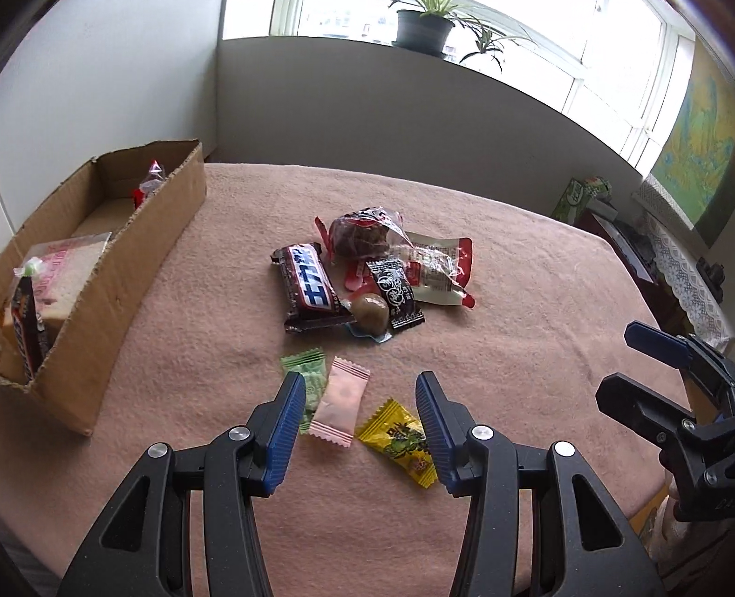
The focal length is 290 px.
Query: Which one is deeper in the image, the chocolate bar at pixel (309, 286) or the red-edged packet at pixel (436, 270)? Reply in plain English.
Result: Probably the red-edged packet.
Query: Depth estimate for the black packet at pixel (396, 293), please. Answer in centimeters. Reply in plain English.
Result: 18.8 centimeters from the camera.
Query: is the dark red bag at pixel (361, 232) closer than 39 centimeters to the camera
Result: yes
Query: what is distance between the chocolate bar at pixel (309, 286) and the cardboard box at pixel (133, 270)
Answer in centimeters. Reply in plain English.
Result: About 12.0 centimeters.
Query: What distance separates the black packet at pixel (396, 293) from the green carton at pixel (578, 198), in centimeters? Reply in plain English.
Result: About 91.6 centimeters, straight-line.
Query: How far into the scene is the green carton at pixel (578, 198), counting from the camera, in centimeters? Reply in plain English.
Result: The green carton at pixel (578, 198) sits about 71.3 centimeters away.
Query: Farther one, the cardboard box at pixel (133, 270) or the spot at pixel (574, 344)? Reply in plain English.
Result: the spot at pixel (574, 344)
